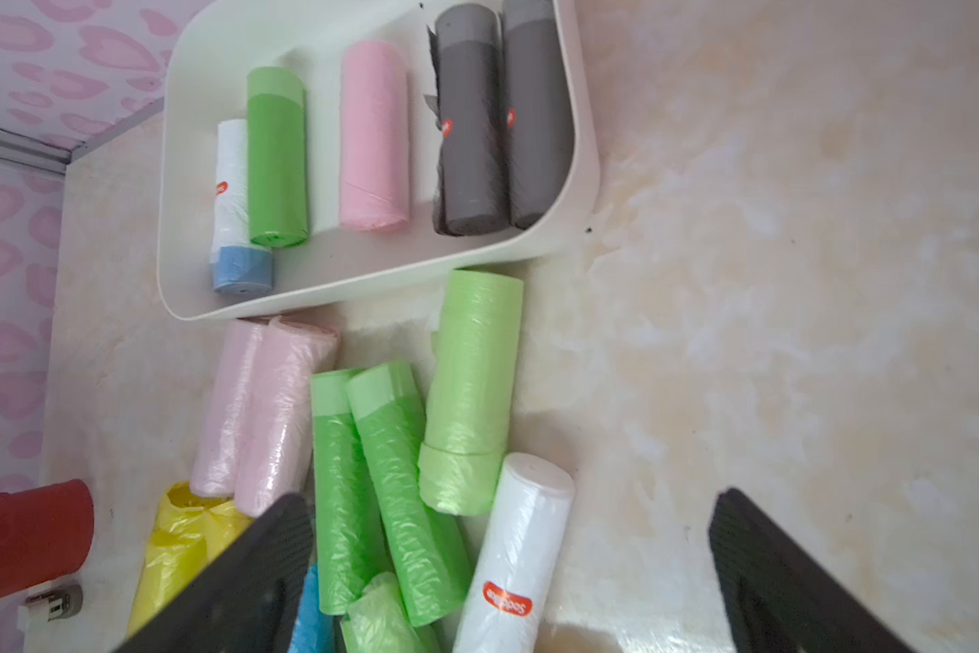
Prompt: A horizontal scan of the image sees the pink roll at column 373, row 105 before the grey roll at column 540, row 127. At which edge, left or right, does the scan finish?
Response: right

Prompt: Which way would you flick the grey roll at column 540, row 127, left or right from the camera's view, to widen its gap to the pink roll at column 373, row 105?
Response: right

